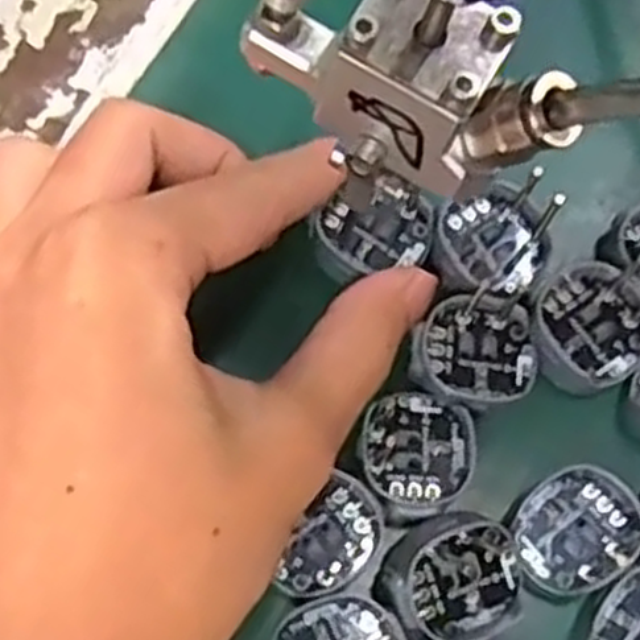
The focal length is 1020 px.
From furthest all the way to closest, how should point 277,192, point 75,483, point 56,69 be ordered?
point 56,69 > point 277,192 > point 75,483

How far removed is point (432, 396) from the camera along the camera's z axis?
232 mm

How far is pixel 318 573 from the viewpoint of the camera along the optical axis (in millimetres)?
215

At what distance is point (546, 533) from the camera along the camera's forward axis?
22.4 cm

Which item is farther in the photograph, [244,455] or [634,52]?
[634,52]

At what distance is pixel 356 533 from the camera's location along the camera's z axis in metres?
0.219

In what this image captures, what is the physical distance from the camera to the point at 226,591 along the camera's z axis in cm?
18.1

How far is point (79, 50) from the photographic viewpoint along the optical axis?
0.266 meters

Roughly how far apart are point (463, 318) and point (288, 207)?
0.050 meters

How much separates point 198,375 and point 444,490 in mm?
67

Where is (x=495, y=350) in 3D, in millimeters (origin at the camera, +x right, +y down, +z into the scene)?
(40, 7, 240)

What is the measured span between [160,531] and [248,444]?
2.5cm

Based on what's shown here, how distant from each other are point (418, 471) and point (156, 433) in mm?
73

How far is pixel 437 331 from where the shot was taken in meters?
0.237

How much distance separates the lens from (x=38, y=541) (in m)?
0.169

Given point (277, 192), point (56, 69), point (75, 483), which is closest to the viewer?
point (75, 483)

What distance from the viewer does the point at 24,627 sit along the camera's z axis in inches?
6.43

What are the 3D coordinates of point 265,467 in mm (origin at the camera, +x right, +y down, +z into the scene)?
(-10, 28, 188)

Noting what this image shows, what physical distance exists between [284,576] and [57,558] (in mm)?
62

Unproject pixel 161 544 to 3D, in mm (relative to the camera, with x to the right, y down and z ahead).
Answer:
(-28, 39, 173)

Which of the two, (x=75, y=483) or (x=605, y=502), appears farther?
(x=605, y=502)

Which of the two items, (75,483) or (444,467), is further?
(444,467)

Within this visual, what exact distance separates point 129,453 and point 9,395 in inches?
1.00
